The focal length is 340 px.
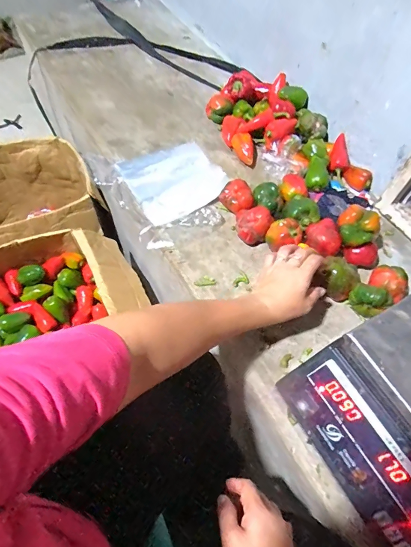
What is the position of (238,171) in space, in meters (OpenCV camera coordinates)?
(0.069, -0.215, 0.719)

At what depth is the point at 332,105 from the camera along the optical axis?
2.355 feet

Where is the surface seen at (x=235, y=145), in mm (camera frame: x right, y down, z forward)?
(64, -277, 743)

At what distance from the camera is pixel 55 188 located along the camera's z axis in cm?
103.1

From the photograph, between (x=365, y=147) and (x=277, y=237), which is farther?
(x=365, y=147)

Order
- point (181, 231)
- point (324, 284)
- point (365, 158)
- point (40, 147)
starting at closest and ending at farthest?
point (324, 284), point (181, 231), point (365, 158), point (40, 147)

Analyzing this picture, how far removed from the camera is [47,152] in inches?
36.79

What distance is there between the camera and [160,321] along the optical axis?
31.9 centimetres

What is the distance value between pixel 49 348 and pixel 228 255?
1.296 ft

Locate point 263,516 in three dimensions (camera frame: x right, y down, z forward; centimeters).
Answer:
(6.1, 26.0, 36.6)

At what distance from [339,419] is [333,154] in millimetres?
517

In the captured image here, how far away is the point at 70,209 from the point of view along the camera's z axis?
2.642 ft

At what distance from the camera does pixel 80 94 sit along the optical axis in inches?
35.98

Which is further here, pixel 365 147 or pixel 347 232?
pixel 365 147

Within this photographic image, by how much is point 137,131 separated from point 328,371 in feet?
2.190

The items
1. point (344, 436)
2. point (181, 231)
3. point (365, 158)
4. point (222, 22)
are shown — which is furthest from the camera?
point (222, 22)

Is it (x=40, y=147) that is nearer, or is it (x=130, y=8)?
(x=40, y=147)

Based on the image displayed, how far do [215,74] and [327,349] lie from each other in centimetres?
84.3

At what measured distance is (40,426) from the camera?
7.63 inches

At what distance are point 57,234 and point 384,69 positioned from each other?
0.724 metres

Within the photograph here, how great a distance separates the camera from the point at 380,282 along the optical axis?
0.538 meters

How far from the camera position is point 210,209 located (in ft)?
2.084

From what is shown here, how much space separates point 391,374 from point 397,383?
0.038 feet
